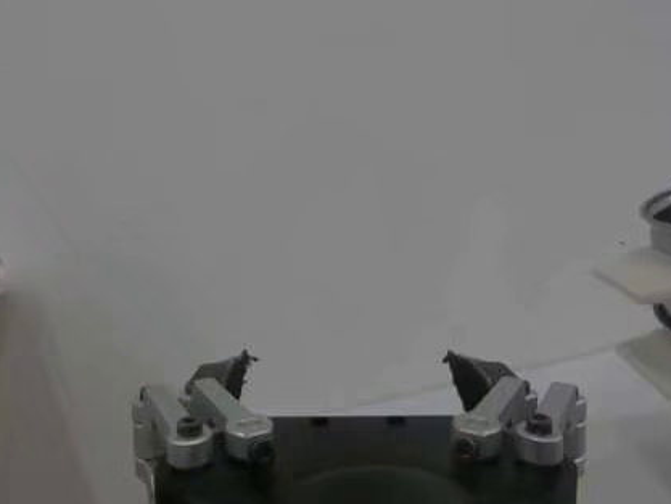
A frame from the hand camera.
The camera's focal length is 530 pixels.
Looking at this photo, what's the depth of pixel (142, 321)?
A: 0.313 meters B: 0.666 meters
B
What margin of depth does pixel (446, 223) have over pixel (634, 264)?
A: 0.292 meters B: 1.406 meters C: 0.641 meters
A
Compute the depth of pixel (94, 424) in camera coordinates.
A: 0.427 meters B: 0.701 meters
B
Would pixel (261, 361) be more than 0.3 meters from the camera in this shot?
A: No B: Yes
B
How far into the scene is pixel (509, 197), counting from the camera?
A: 1.365 meters B: 0.641 meters
B
Report the depth value at pixel (562, 116).
A: 1.157 meters B: 0.620 meters
B
Quick check: how far is pixel (562, 116) from pixel (261, 361)?
A: 0.222 meters B: 0.104 meters C: 0.473 meters D: 1.010 meters
C
